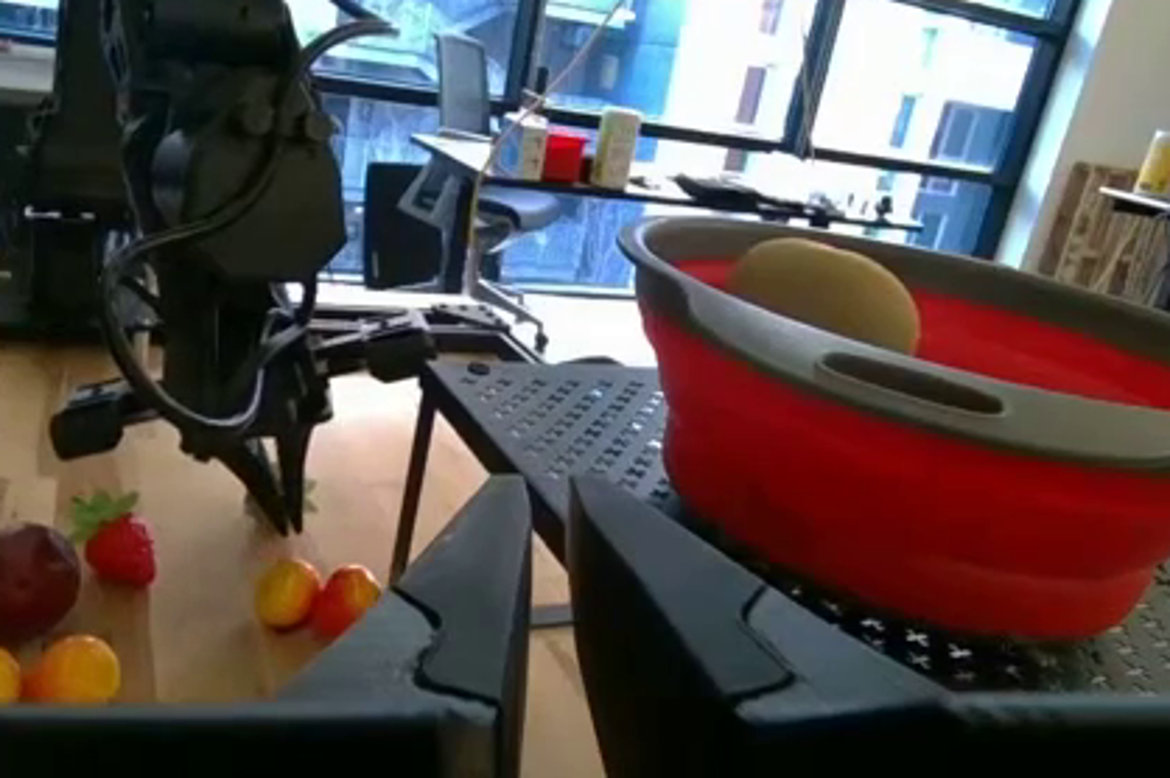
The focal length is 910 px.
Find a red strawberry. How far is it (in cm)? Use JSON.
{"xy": [110, 533], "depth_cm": 42.6}
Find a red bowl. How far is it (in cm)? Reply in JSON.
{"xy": [975, 479], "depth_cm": 19.1}
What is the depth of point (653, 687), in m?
0.07
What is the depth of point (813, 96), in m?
3.93
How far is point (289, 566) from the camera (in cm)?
41.6
